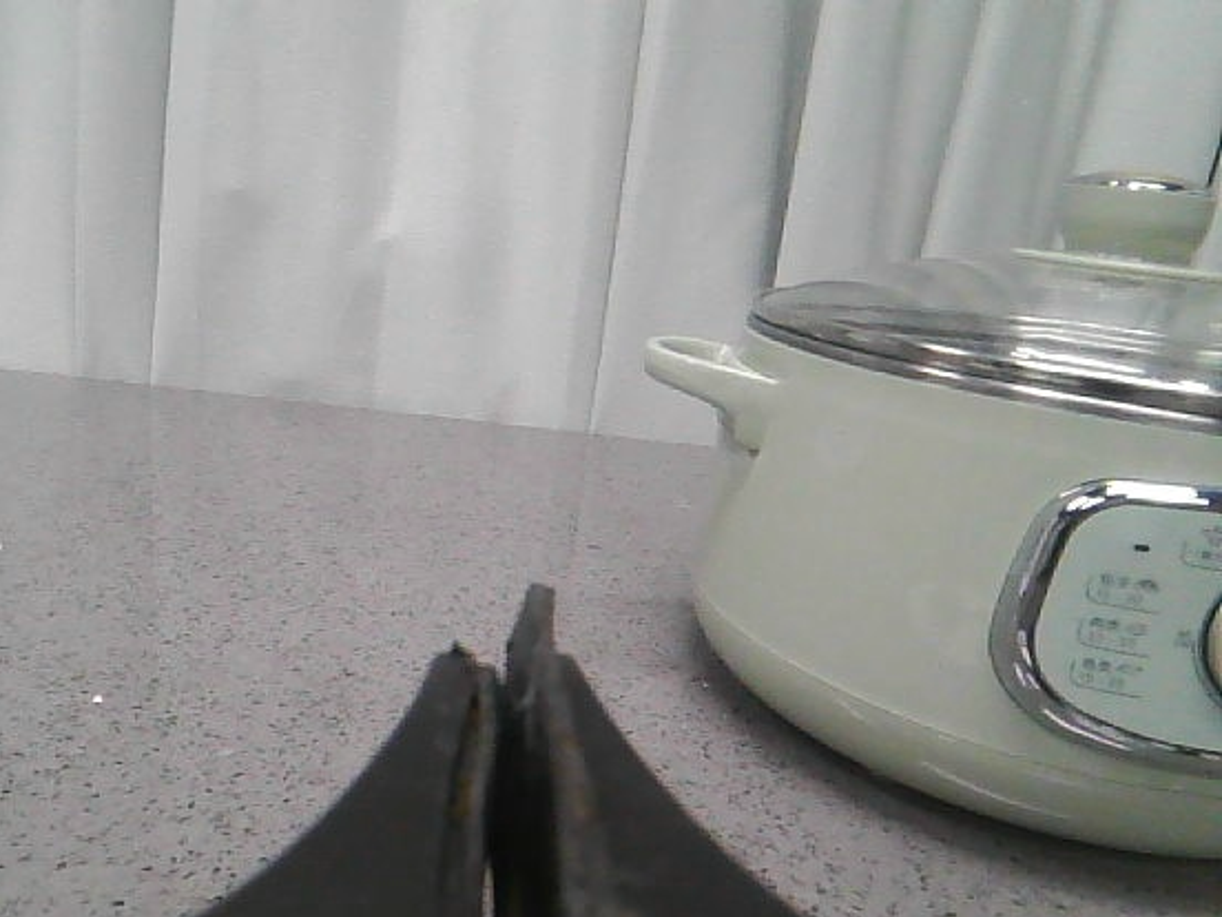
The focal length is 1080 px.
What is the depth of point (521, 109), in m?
0.737
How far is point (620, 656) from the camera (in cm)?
42.3
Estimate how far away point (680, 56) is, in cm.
72.0
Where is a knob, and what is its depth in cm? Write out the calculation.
Location: (1134, 211)
Edge pixels: (1129, 257), (1139, 178)
Span in pixels = sqrt((1139 - 1129)^2 + (257 - 178)^2) = 80 px
Actual span: about 2.5 cm
Depth = focal length * actual span / span in pixels = 1080 * 2.5 / 80 = 33.8 cm
